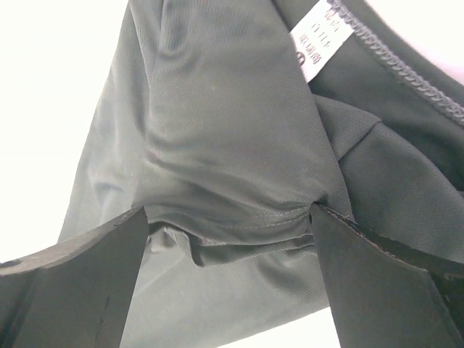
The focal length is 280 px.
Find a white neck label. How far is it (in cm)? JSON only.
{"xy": [319, 37], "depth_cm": 12.8}
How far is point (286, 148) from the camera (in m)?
0.140
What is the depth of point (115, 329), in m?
0.108
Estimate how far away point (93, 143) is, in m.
0.243
